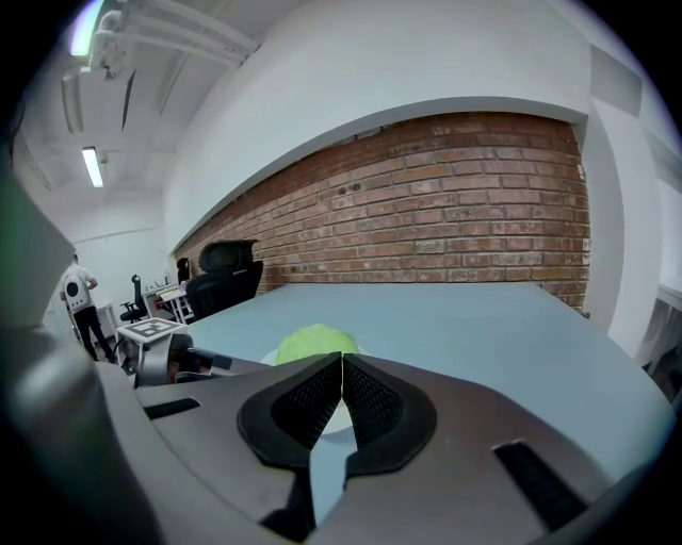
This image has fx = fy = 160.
Q1. how much deeper in the frame is the spot at (x=243, y=208) than the black high-backed office chair at (x=226, y=267)
A: 35 centimetres
B: 18 centimetres
A1. A

Q2. how much deeper in the frame is the spot at (x=274, y=217) than the spot at (x=452, y=275)
A: 23 centimetres
B: 55 centimetres
C: 36 centimetres
D: 86 centimetres
A2. C

Q3. how much deeper in the frame is the spot at (x=209, y=194) than the spot at (x=245, y=246)
A: 13 centimetres
B: 45 centimetres
C: 20 centimetres
D: 30 centimetres
A3. D

Q4. how much deeper in the frame is the spot at (x=237, y=311) than the spot at (x=434, y=319)
A: 85 centimetres
B: 35 centimetres
C: 22 centimetres
D: 55 centimetres
A4. C

Q5. What distance separates the spot at (x=243, y=208) from the spot at (x=237, y=311)?
A: 155 centimetres
B: 525 centimetres
C: 84 centimetres
D: 285 centimetres
A5. C

